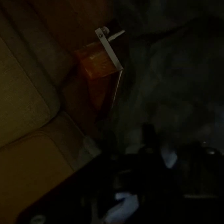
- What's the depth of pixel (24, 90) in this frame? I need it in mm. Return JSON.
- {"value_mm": 695}
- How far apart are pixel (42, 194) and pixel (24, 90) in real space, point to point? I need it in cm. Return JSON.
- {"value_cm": 38}
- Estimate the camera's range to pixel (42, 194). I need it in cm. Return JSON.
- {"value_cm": 85}
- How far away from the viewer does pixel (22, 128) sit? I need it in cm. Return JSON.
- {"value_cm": 75}
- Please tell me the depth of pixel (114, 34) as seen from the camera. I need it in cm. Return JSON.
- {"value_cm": 98}
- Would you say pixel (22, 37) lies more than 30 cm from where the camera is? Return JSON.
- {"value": true}
